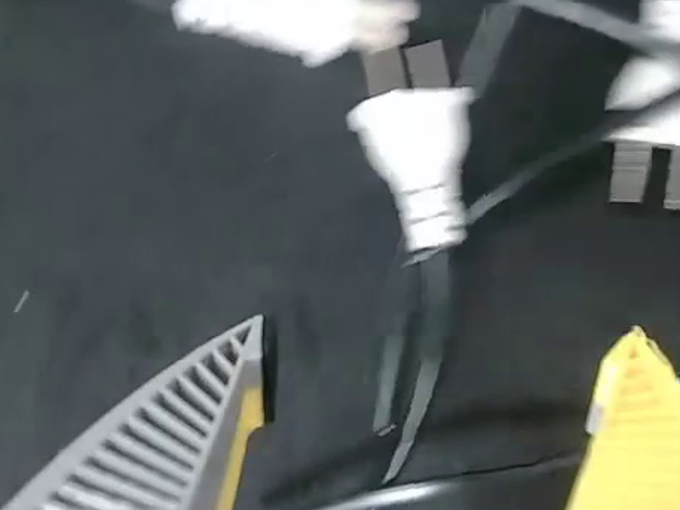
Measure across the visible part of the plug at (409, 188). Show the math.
Physical span ≈ 4.4 cm
Opposite edges: (409, 89), (409, 250)
Span in pixels = 250 − 89 = 161 px
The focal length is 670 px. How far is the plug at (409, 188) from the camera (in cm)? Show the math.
Distance from the camera = focal length × physical span ÷ span in pixels = 670 × 4.4 ÷ 161 = 18.3 cm
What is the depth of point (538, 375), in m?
0.183
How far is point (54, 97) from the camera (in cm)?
20.6
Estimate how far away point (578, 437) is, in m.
0.183
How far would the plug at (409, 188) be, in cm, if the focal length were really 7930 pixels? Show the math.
Distance from the camera = focal length × physical span ÷ span in pixels = 7930 × 4.4 ÷ 161 = 216.7 cm
